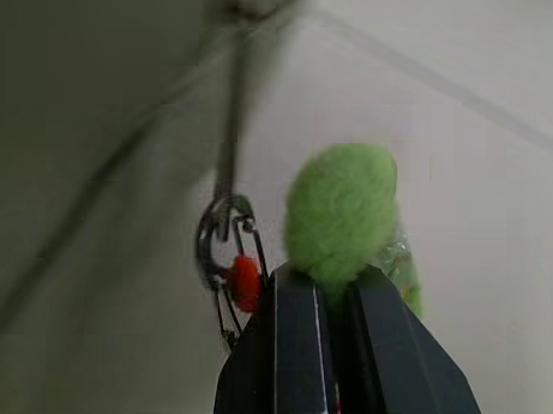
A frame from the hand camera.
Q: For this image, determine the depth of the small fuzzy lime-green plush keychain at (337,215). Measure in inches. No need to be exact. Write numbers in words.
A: three inches
